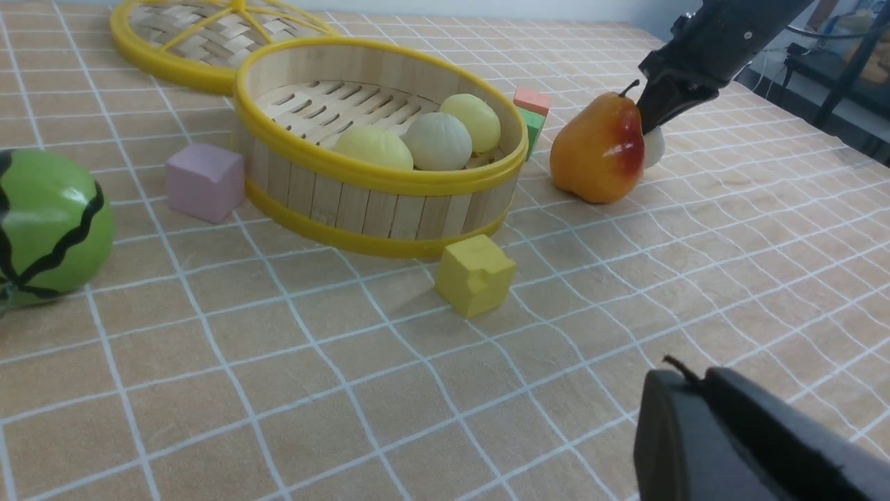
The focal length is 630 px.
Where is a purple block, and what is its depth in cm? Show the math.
Location: (205, 169)
Opposite edges: (165, 168), (244, 194)
Span in the image = sqrt((244 - 165)^2 + (194 - 168)^2) = 83 px
Real span: about 5.1 cm
Depth = focal length * real span / span in the image = 630 * 5.1 / 83 = 38.7 cm
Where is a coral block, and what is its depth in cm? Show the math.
Location: (530, 99)
Opposite edges: (515, 94), (549, 107)
Span in the image = sqrt((549 - 515)^2 + (107 - 94)^2) = 36 px
Real span: about 3.7 cm
Depth = focal length * real span / span in the image = 630 * 3.7 / 36 = 64.8 cm
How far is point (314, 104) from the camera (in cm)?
52.5
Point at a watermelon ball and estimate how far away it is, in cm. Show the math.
Location: (57, 220)
Opposite edges: (57, 154), (57, 297)
Span in the image = 297 - 154 = 143 px
Real span: about 7.0 cm
Depth = focal length * real span / span in the image = 630 * 7.0 / 143 = 30.8 cm
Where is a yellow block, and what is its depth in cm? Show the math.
Location: (477, 270)
Opposite edges: (445, 248), (502, 302)
Span in the image = sqrt((502 - 445)^2 + (302 - 248)^2) = 79 px
Real span: about 5.3 cm
Depth = focal length * real span / span in the image = 630 * 5.3 / 79 = 42.3 cm
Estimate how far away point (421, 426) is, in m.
0.32
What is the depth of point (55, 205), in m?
0.29
